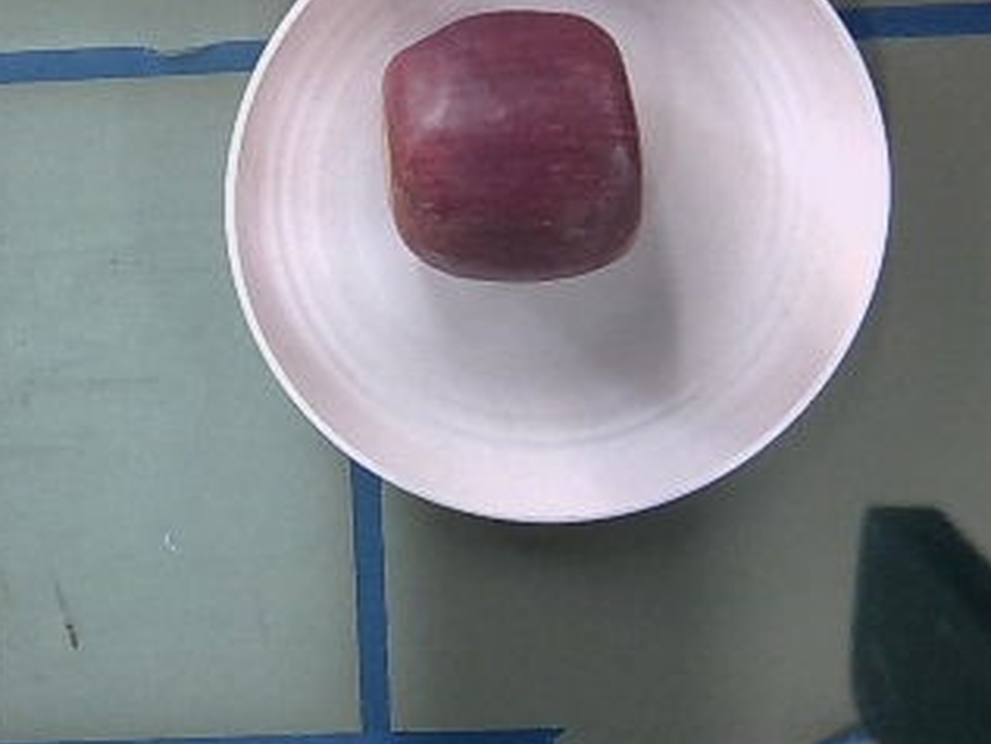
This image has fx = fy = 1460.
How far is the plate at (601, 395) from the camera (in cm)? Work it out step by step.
Actual size ≈ 19.6 cm
Edges: (226, 196), (889, 196)
Size in the image = 889 - 226 = 663 px
Depth = focal length * actual size / size in the image = 1460 * 19.6 / 663 = 43.2 cm
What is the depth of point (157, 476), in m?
0.485
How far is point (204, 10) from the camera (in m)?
0.455
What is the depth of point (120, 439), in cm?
48.3
